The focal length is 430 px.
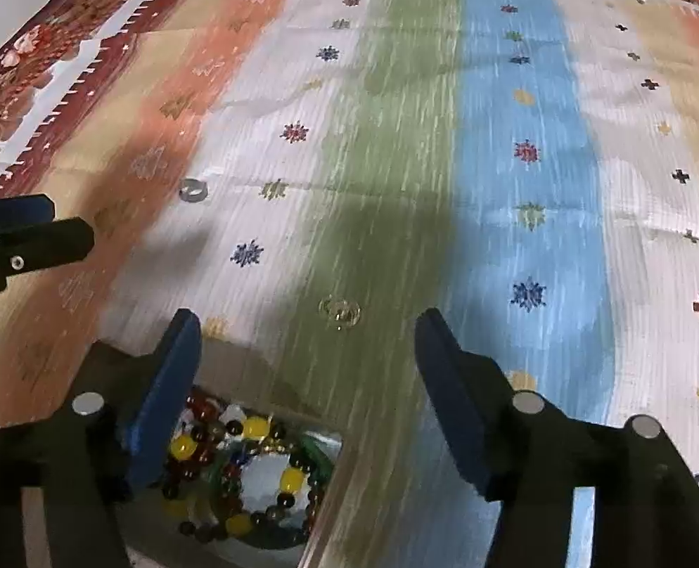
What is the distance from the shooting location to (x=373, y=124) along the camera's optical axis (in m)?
0.336

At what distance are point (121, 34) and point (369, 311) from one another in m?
0.537

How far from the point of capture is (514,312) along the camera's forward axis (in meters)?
0.253

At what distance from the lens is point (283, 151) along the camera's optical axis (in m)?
0.333

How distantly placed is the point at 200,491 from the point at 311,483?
0.061 m

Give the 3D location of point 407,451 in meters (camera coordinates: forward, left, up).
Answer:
(0.225, -0.033, -0.093)

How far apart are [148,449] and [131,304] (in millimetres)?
234

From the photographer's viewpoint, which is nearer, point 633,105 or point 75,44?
point 633,105

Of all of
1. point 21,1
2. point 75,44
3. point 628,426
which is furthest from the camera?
point 21,1

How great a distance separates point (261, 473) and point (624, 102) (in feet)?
1.350

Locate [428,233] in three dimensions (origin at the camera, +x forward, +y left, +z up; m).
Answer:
(0.285, -0.053, 0.033)

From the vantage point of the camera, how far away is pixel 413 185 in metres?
0.304

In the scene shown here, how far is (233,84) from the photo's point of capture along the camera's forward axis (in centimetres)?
37.9

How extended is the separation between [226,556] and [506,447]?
20.2cm

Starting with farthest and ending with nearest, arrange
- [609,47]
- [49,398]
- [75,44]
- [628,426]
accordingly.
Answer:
[75,44] > [609,47] > [49,398] > [628,426]

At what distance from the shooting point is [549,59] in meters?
0.350

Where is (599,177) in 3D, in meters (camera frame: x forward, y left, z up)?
(0.284, -0.193, 0.073)

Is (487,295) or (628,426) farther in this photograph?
(487,295)

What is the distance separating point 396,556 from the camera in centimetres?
19.5

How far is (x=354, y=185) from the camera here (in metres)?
0.310

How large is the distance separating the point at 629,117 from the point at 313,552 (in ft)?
1.327

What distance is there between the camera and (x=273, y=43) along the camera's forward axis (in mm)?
404

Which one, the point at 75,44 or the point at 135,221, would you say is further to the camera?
the point at 75,44
